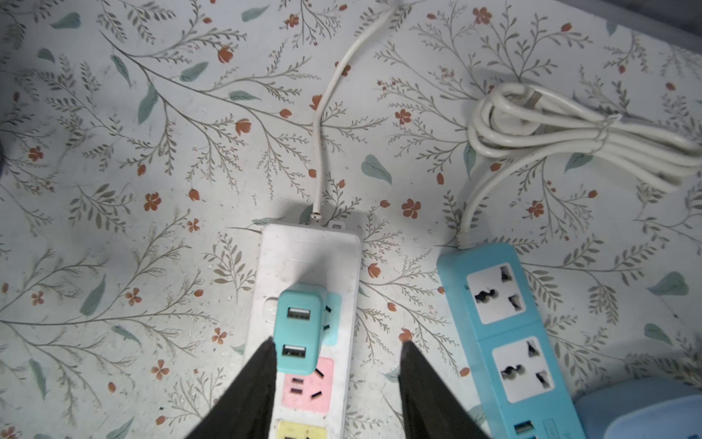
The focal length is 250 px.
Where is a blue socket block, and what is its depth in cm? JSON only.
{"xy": [301, 311], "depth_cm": 13.9}
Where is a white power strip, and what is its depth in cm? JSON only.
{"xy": [310, 255], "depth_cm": 18.6}
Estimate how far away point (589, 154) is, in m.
0.203
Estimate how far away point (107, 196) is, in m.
0.229
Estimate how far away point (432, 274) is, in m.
0.210
